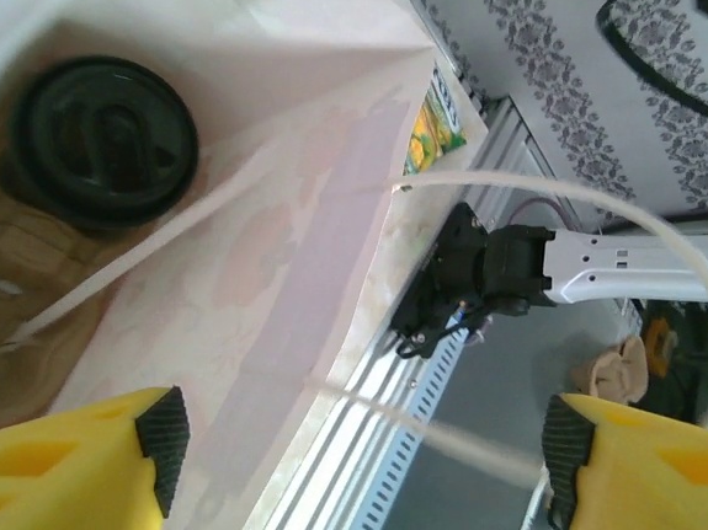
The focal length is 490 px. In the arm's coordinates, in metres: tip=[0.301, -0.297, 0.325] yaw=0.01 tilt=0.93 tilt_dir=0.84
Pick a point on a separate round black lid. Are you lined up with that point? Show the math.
Separate round black lid: at (104, 145)
Spot straight below the gripper: (65, 352)
Gap right in the image ≈ -0.012 m, after correcting for the viewing angle (in raw pixels, the point is right of the landing spot)
Gap up in the image ≈ 0.104 m
Image right, in the arm's axes = (cos(yaw), sin(yaw)) = (cos(0.01), sin(0.01)) = (1.000, 0.010)
Image up, in the arm's axes = (-sin(yaw), cos(yaw)) = (-0.010, 1.000)
Move = gap right * image right + gap up * image up = -0.012 * (1.000, 0.010) + 0.104 * (-0.010, 1.000) = (-0.013, 0.104) m
Goal = tip + move = (0.301, -0.297) + (-0.013, 0.104) = (0.288, -0.193) m
Distance to move = sqrt((-0.013)^2 + 0.104^2) = 0.105 m
Lined up (within 0.02 m)? 0.105 >= 0.02, so no
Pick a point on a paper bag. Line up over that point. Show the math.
Paper bag: at (301, 71)
Spot straight below the gripper: (65, 352)
Gap right in the image ≈ 0.052 m
Gap up in the image ≈ 0.136 m
Image right, in the arm's axes = (cos(yaw), sin(yaw)) = (cos(0.01), sin(0.01)) = (1.000, 0.010)
Image up, in the arm's axes = (-sin(yaw), cos(yaw)) = (-0.010, 1.000)
Move = gap right * image right + gap up * image up = 0.052 * (1.000, 0.010) + 0.136 * (-0.010, 1.000) = (0.051, 0.137) m
Goal = tip + move = (0.301, -0.297) + (0.051, 0.137) = (0.352, -0.160) m
Distance to move = sqrt(0.051^2 + 0.137^2) = 0.146 m
Already lined up (within 0.02 m)? 0.146 >= 0.02, so no
